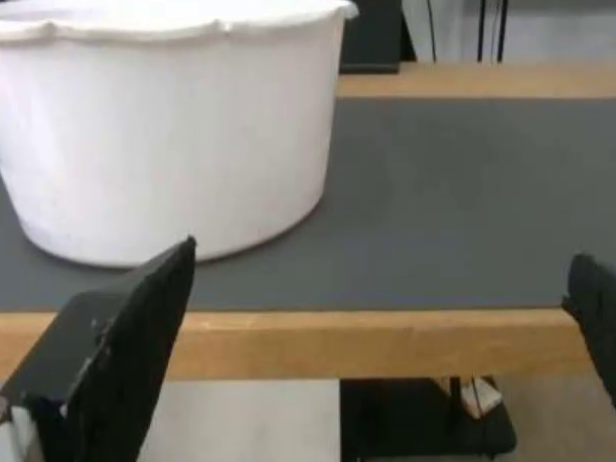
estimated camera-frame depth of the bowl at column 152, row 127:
23.8 cm
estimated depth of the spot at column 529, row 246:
28.4 cm
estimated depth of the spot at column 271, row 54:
24.8 cm
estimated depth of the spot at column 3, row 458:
7.4 cm
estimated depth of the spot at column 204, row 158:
25.2 cm
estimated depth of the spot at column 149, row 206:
25.5 cm
